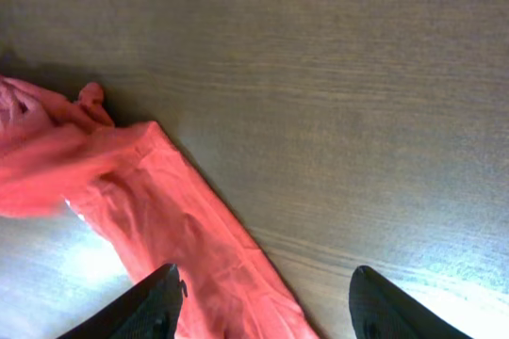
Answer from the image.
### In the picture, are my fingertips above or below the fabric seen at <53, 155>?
Below.

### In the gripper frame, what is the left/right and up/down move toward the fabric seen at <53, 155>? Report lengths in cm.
21.6 cm left and 4.5 cm down.

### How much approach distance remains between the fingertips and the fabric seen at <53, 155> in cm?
21.2 cm.

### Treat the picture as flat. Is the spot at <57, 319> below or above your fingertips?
Below.

